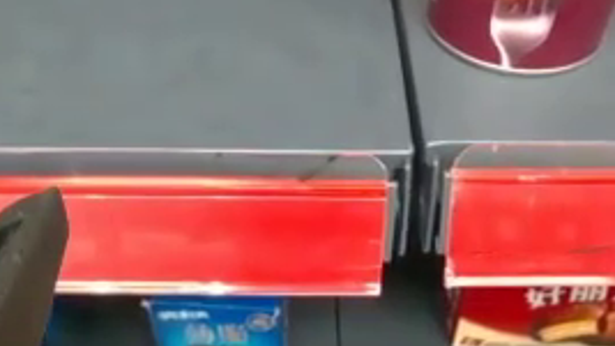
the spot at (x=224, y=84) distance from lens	26 cm.
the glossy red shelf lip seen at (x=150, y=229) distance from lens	24 cm.
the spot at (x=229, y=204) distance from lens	24 cm.
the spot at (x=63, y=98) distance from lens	26 cm.
